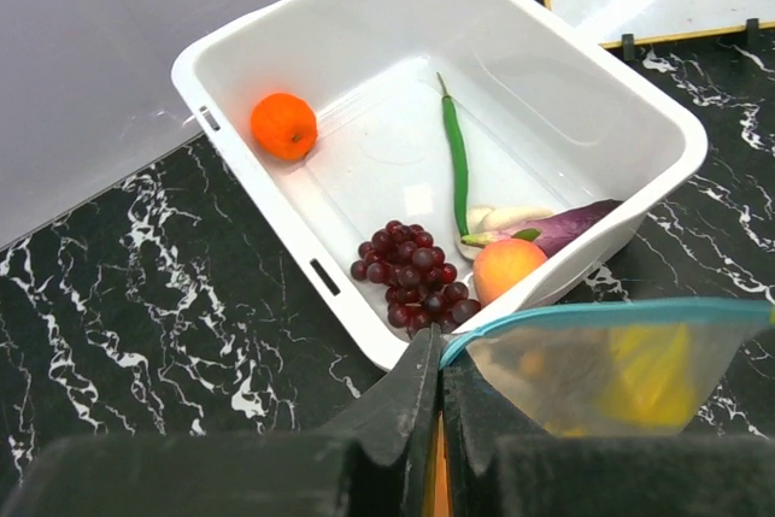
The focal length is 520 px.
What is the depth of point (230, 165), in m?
0.439
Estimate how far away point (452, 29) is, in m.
0.607
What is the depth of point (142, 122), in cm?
63.0
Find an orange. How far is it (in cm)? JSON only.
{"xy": [285, 127], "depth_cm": 57.5}
